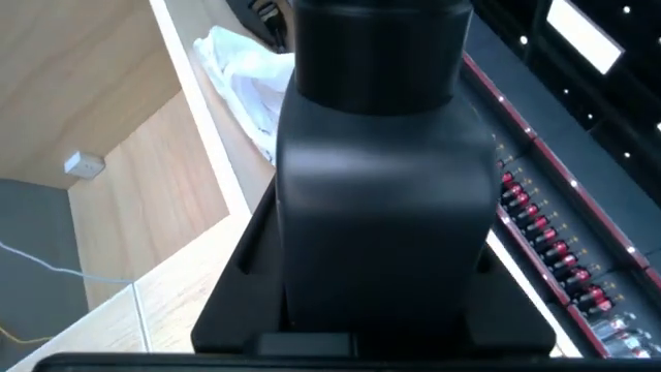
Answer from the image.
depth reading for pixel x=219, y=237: 30.9 cm
